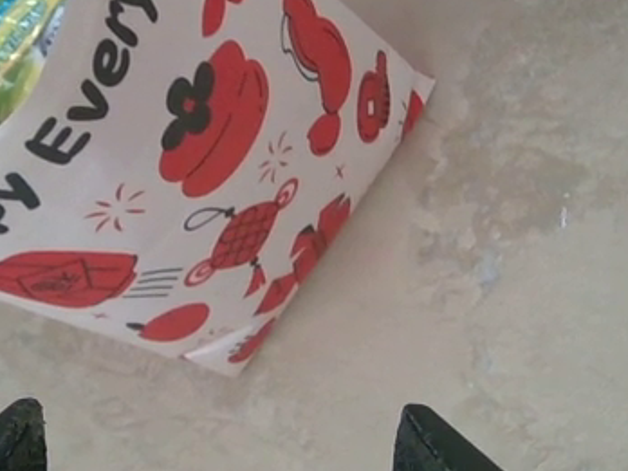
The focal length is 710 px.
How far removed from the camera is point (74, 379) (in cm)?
49.0

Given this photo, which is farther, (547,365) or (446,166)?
(446,166)

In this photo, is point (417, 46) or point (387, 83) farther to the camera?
point (417, 46)

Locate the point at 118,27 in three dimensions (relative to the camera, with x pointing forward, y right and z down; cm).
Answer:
(19.4, -5.6, -5.9)

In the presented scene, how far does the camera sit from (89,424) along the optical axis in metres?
0.472

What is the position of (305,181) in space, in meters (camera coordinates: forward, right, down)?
(0.322, -0.004, -0.025)

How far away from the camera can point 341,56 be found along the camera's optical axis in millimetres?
320

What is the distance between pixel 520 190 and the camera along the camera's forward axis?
0.373m

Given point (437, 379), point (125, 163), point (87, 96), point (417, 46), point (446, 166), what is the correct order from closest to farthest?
1. point (87, 96)
2. point (125, 163)
3. point (437, 379)
4. point (446, 166)
5. point (417, 46)

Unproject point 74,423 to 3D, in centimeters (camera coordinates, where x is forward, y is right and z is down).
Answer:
(47.9, -16.5, 13.0)

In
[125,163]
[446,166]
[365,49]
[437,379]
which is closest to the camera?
[125,163]

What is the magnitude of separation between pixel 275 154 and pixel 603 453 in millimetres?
189

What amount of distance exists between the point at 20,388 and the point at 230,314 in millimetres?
260

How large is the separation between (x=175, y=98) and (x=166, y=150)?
1.9 centimetres

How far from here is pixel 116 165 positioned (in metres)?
0.220

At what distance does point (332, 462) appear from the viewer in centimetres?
38.1

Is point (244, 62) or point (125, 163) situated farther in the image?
point (244, 62)

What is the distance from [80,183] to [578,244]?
240mm

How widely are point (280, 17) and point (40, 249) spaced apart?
0.415ft

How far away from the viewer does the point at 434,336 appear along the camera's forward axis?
374 mm

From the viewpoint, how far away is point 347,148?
1.117 ft

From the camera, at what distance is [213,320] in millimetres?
344

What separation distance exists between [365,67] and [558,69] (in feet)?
0.355
